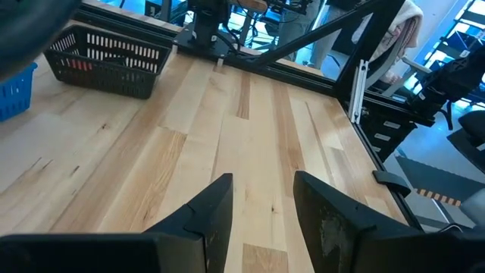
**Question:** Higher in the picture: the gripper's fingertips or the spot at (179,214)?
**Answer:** In the picture, the gripper's fingertips appear higher than the spot at (179,214).

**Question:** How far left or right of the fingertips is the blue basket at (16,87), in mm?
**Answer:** Something like 251mm left.

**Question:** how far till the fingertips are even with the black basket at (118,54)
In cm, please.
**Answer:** 34.1cm ahead.

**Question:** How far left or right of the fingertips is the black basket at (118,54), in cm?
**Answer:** Should be 22.5cm left.

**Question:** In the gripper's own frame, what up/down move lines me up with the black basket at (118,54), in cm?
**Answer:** Move 4.9cm up.

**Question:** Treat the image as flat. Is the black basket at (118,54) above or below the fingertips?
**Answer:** The black basket at (118,54) appears above the fingertips in the image.

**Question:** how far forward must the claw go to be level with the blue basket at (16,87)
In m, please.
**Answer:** About 0.161m, forward only.

